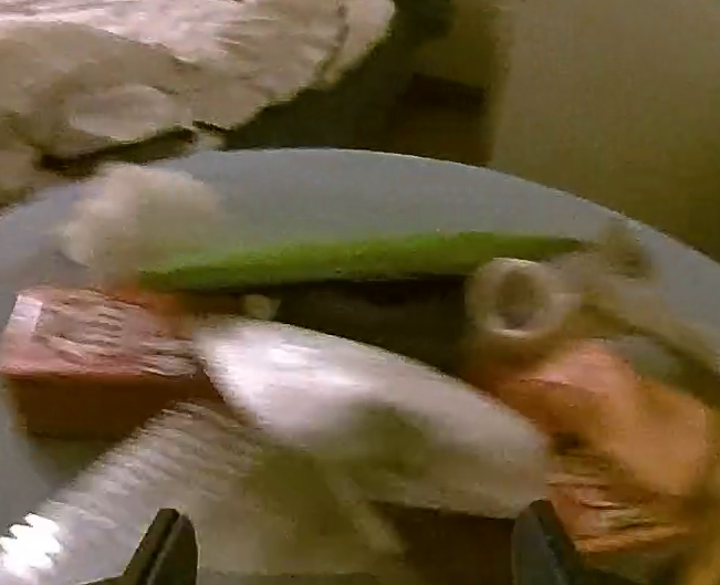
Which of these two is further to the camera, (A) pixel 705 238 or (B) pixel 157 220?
(A) pixel 705 238

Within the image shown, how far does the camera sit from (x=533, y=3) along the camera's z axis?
683 millimetres

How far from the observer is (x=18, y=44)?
0.50 meters

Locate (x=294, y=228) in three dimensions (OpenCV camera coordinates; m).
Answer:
(-0.033, -0.033, 0.347)

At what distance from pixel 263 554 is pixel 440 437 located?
2.96 inches

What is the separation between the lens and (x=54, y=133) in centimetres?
51.7

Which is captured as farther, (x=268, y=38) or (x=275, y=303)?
(x=268, y=38)

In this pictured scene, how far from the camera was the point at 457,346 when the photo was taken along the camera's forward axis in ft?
0.75

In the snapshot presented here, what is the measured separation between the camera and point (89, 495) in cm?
20.3

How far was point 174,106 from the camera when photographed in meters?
0.64

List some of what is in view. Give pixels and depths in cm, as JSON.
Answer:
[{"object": "green strip", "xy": [347, 260], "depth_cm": 21.8}, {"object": "red flat box", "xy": [93, 354], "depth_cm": 21.5}]

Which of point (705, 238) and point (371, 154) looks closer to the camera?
point (371, 154)

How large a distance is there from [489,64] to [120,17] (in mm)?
1189

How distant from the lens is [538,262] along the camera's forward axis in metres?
0.22

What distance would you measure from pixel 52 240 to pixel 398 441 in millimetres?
230

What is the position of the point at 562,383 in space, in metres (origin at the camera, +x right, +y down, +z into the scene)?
(0.063, 0.027, 0.203)

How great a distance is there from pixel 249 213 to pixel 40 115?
27.7 centimetres

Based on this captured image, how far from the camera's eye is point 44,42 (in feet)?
1.71
